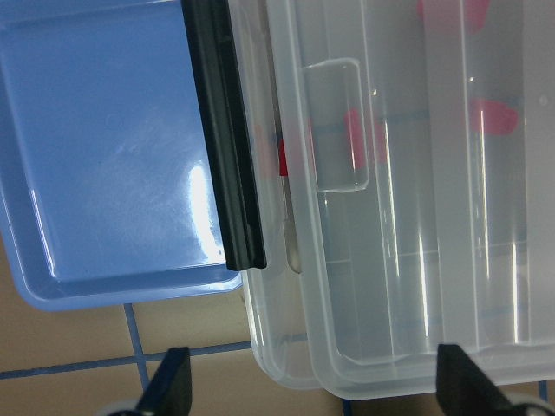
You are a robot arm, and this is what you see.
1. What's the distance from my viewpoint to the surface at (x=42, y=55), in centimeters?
Measured from the camera, the surface at (x=42, y=55) is 41 cm away.
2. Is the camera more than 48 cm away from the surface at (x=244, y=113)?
no
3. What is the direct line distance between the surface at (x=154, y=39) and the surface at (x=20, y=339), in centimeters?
The vector from the surface at (x=154, y=39) to the surface at (x=20, y=339) has a length of 38 cm.
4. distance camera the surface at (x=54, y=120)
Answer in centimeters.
The surface at (x=54, y=120) lies at roughly 43 cm from the camera.
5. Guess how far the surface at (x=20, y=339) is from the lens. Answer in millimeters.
From the lens, the surface at (x=20, y=339) is about 479 mm away.
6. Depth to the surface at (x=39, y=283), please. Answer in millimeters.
The camera is separated from the surface at (x=39, y=283) by 444 mm.
